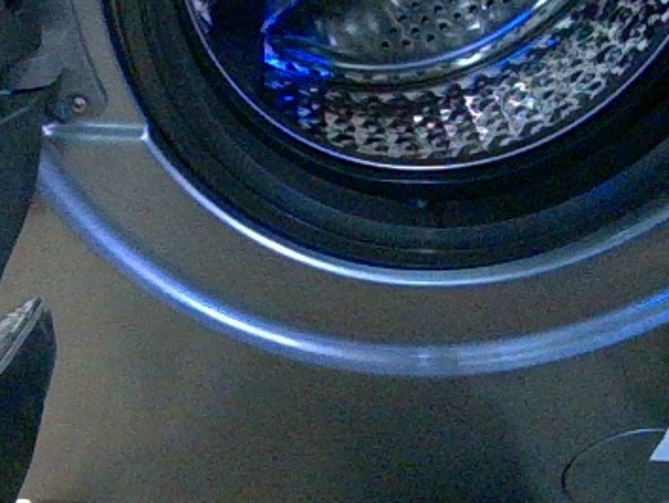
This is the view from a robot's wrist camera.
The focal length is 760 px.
Checking: how far is the machine at pixel (x=301, y=388) from my camera right now, in cm? A rough figure will do. about 55 cm
